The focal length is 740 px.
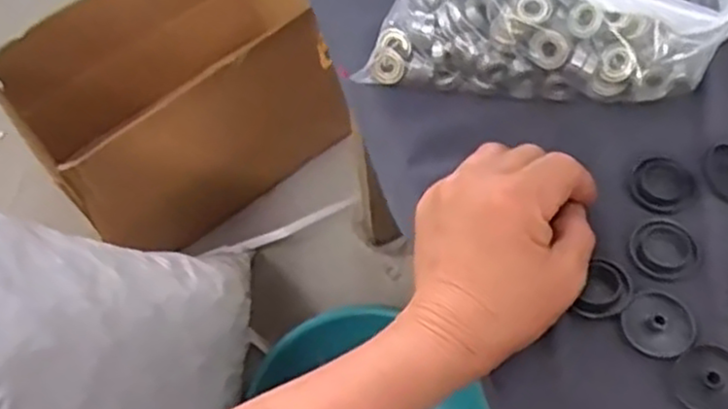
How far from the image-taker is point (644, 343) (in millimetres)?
362

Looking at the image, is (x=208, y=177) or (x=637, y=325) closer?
(x=637, y=325)

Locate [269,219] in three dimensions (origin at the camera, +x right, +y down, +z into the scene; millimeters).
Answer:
(-124, 19, 965)

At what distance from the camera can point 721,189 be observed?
40.0 cm

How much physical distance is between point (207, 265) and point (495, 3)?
1.583ft

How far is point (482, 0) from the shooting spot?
420 mm

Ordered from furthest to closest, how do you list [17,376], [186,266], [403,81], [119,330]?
[186,266] → [119,330] → [17,376] → [403,81]

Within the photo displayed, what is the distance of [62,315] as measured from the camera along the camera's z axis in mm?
571

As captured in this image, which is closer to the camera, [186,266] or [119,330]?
[119,330]

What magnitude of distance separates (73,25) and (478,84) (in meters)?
0.636

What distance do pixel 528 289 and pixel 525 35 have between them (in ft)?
0.502

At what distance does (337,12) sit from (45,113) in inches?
23.72

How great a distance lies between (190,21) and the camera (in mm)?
1035

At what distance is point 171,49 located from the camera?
3.443 feet

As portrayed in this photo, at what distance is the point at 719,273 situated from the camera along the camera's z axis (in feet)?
1.236

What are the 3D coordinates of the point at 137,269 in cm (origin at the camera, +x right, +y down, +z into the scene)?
(-21.8, 6.2, 70.7)

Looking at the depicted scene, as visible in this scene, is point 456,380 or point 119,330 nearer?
point 456,380

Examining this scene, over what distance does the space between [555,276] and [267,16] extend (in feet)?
2.910

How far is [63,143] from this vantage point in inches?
41.64

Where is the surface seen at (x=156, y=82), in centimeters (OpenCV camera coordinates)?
(-30.6, -18.0, 107.9)

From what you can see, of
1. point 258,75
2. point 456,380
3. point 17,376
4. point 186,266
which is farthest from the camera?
point 258,75

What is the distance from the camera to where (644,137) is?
0.420 m

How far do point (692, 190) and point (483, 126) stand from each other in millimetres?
117
